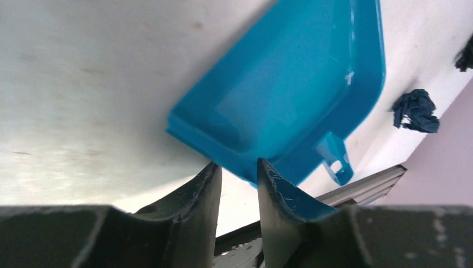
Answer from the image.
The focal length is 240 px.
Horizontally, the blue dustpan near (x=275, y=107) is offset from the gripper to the right.
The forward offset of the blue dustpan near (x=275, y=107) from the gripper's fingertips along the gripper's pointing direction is 27 millimeters.
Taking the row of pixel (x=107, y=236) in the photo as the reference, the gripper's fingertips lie above it.
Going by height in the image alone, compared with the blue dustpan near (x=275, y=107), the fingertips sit lower.
